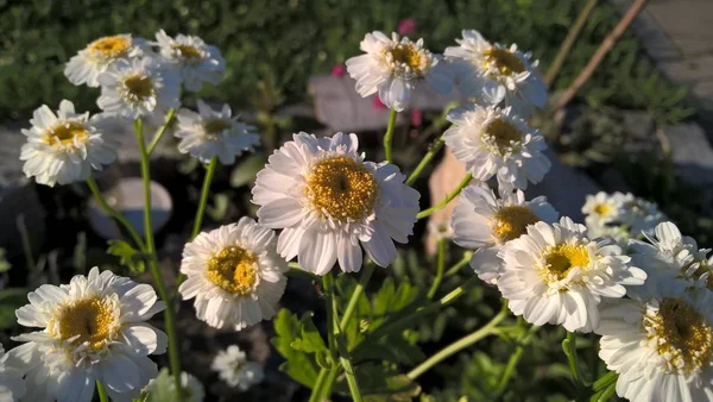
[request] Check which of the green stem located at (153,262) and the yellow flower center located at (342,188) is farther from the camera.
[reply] the green stem
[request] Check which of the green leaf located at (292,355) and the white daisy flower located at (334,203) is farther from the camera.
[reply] the green leaf
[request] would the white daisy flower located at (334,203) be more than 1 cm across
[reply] yes
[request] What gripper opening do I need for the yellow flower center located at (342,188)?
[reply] 1.1 cm
